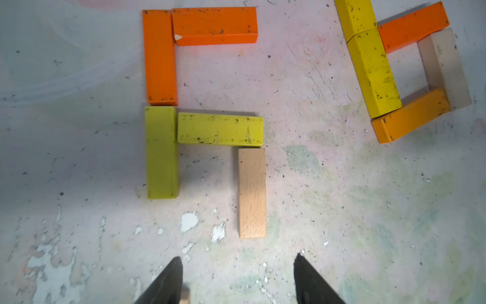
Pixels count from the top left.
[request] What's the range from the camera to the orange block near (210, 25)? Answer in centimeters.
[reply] About 17.8 cm from the camera.
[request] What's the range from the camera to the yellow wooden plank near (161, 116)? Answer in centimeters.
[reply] About 17.2 cm from the camera.
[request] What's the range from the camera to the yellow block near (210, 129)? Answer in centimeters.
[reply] About 17.6 cm from the camera.
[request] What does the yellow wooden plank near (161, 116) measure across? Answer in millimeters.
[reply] I'd say 30 mm.
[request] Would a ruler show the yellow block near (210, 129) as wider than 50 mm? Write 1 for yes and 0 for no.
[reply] 0
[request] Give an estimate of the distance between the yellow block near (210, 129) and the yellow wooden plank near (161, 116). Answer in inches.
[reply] Approximately 2.0 in.
